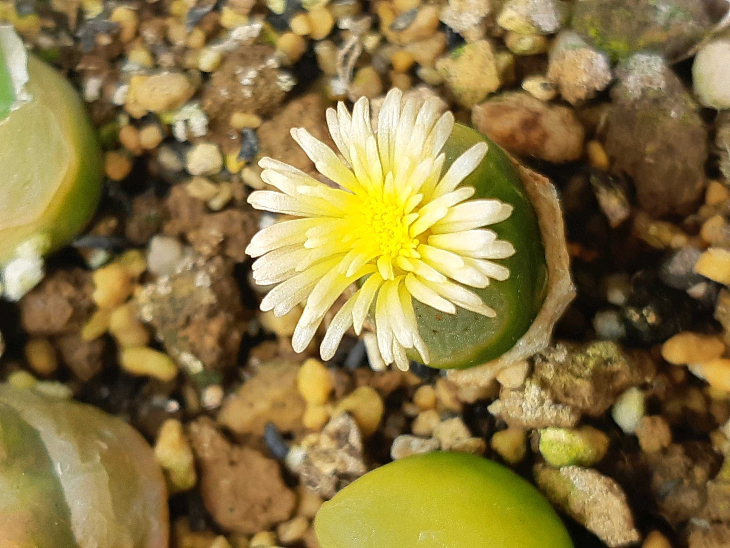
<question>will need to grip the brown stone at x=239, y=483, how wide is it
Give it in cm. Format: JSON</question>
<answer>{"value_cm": 0.8}</answer>
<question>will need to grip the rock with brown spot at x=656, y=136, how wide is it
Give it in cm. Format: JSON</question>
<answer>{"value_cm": 1.0}</answer>
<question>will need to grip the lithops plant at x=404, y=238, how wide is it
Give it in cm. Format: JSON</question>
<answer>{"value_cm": 2.7}</answer>
